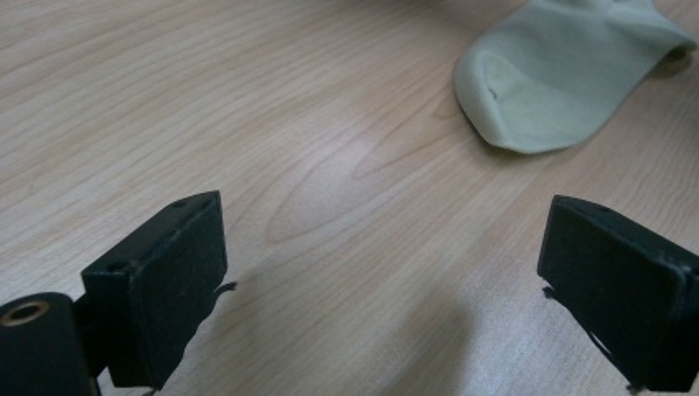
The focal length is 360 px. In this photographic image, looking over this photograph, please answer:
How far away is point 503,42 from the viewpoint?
0.174m

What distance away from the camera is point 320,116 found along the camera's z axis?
5.76 inches

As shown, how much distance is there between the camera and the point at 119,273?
0.182ft

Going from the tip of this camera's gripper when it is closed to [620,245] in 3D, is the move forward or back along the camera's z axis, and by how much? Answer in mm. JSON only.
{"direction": "back", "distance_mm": 46}

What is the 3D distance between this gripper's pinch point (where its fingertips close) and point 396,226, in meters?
0.014

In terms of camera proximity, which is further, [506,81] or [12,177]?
[506,81]

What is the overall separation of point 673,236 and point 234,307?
16.6 centimetres

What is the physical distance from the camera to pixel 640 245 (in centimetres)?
6.4

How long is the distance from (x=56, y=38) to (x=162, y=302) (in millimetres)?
150

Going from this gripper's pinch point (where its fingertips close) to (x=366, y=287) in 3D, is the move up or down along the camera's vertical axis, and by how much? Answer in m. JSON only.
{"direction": "down", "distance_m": 0.021}

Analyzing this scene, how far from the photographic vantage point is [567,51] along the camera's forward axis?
0.191 metres

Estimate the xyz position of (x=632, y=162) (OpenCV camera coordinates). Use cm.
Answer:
(12.6, -1.6, 15.8)

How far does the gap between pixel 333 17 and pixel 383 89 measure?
54 millimetres

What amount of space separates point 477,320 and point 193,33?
0.544 ft

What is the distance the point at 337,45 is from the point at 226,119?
68 millimetres

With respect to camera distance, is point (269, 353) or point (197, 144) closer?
point (269, 353)

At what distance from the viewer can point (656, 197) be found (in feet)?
0.491

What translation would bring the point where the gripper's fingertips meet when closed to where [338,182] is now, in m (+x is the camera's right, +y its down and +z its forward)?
(-0.014, -0.013, 0.018)

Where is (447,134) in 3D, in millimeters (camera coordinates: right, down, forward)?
(41, -27, 151)

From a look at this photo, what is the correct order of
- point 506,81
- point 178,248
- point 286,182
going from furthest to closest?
point 506,81
point 286,182
point 178,248

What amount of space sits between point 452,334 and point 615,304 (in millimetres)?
49

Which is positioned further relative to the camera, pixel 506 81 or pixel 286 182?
pixel 506 81

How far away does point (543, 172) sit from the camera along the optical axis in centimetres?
14.7

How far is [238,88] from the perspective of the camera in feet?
0.485

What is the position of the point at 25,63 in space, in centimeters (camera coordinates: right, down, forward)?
(-12.7, -5.3, 13.9)

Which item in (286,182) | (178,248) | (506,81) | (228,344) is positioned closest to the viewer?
(178,248)

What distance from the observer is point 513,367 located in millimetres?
106
